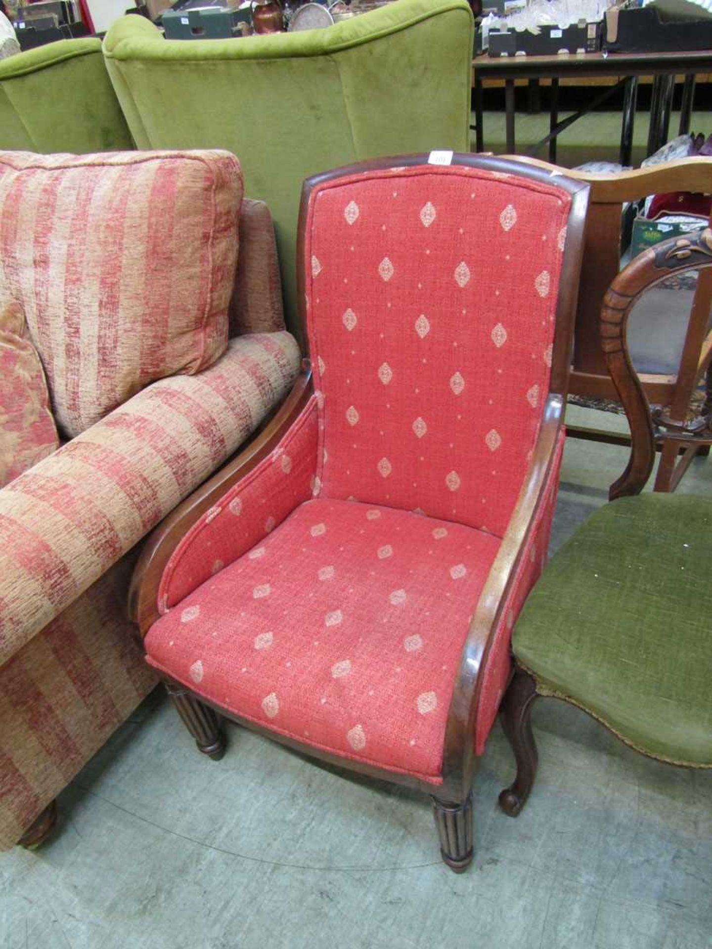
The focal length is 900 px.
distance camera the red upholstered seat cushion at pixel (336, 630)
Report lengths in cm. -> The camera is 134.4 cm from the red upholstered seat cushion at pixel (336, 630).
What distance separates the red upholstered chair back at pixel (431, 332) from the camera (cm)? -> It's roughly 143.0 cm from the lens.
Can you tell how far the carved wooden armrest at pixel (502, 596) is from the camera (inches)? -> Estimated at 47.7 in.
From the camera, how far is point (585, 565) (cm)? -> 131.8 cm or so.
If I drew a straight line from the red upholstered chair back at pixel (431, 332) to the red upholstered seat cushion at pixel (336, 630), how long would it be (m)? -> Just about 0.493 m.
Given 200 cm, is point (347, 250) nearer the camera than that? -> Yes
